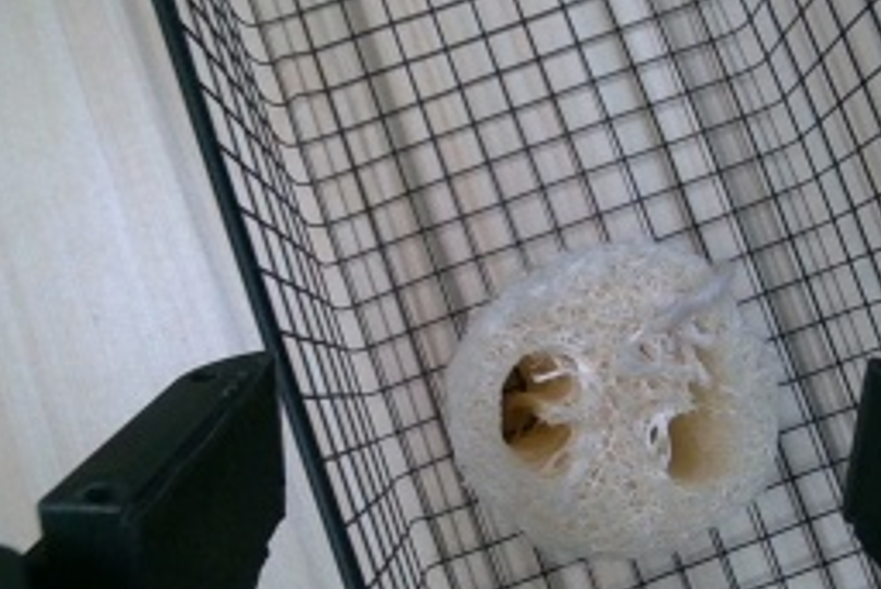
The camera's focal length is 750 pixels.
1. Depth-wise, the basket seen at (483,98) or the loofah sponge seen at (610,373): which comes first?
The loofah sponge is closest.
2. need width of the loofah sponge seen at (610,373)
Roughly 60 mm.
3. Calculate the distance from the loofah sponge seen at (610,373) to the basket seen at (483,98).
They're about 121 mm apart.
